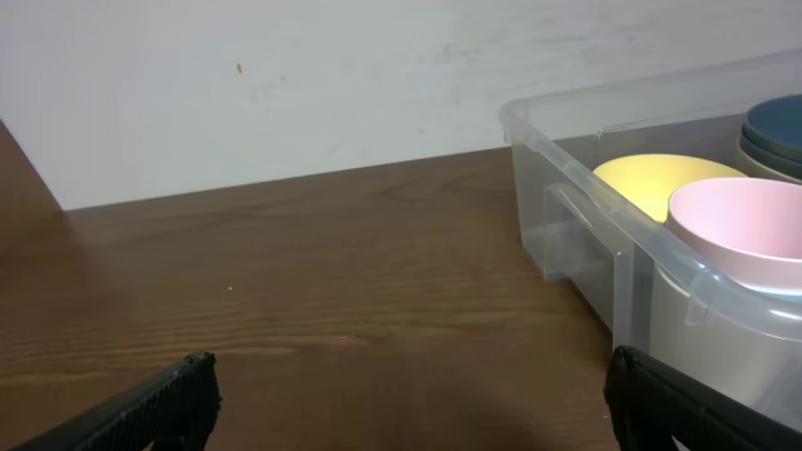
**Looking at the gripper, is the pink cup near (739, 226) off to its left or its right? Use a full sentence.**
The pink cup near (739, 226) is positioned to the gripper's right.

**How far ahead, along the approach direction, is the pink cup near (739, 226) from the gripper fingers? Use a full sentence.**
Depth-wise, along the approach, the pink cup near (739, 226) lies in front of the fingers by 11 centimetres.

